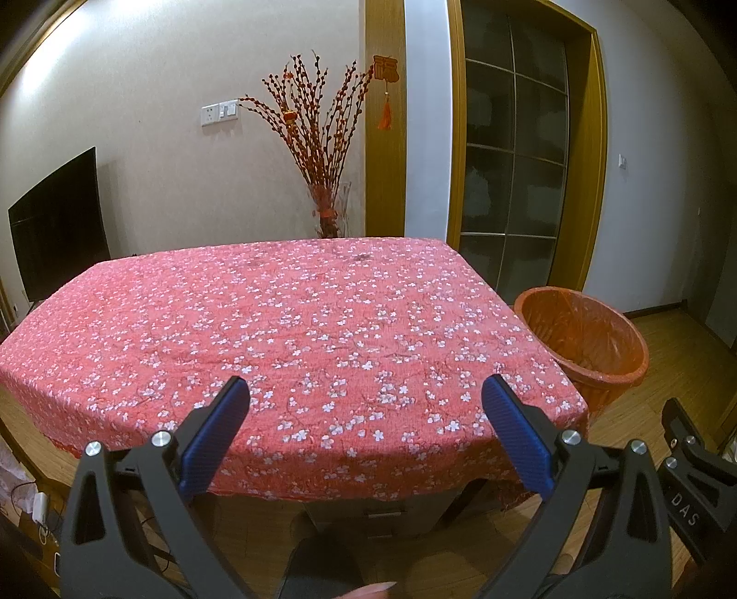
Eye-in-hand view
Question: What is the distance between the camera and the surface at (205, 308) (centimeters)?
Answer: Roughly 39.4 centimeters from the viewpoint.

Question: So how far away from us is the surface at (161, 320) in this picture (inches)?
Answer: About 14.2 inches.

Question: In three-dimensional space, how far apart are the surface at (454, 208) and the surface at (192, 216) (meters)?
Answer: That's roughly 1.138 meters.

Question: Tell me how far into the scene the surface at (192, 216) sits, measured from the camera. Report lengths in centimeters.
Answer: It's roughly 102.6 centimeters from the lens.

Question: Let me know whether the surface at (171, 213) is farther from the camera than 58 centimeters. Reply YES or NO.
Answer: YES

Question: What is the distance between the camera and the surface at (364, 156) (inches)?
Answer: The surface at (364, 156) sits about 39.2 inches away.

